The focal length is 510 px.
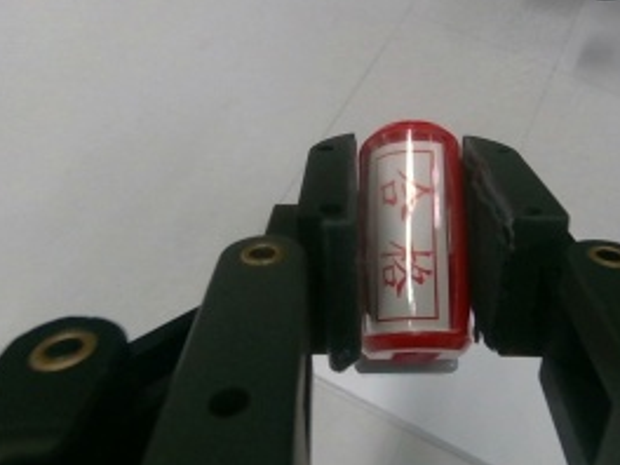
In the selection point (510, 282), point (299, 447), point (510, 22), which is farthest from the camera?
point (510, 22)

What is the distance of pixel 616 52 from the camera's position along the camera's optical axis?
0.281 meters

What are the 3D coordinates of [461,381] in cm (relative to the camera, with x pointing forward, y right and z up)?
(19.7, 6.0, -5.9)

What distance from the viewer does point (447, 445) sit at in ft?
0.614

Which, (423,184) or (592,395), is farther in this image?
(423,184)

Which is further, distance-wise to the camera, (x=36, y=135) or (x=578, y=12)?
(x=578, y=12)

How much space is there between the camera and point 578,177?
0.241 metres

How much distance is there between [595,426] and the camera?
6.8cm

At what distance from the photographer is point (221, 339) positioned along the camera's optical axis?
64 mm

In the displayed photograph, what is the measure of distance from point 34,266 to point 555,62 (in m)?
0.285

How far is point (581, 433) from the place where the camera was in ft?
0.228

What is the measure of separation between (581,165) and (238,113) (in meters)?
0.177

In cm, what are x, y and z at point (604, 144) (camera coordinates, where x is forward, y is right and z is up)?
(25.1, 15.5, 4.6)

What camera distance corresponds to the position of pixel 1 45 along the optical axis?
290mm

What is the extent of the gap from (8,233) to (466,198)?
21.0cm

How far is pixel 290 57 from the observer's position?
0.923 ft

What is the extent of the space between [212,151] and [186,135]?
1.7cm

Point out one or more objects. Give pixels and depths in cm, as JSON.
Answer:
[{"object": "red stamp", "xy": [412, 238], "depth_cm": 10.0}]
